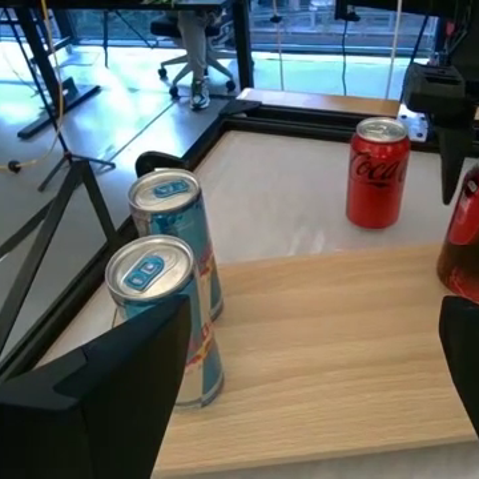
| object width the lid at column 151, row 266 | 0.050 metres |
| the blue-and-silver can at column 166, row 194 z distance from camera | 0.302 metres |
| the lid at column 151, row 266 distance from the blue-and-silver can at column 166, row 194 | 0.071 metres |
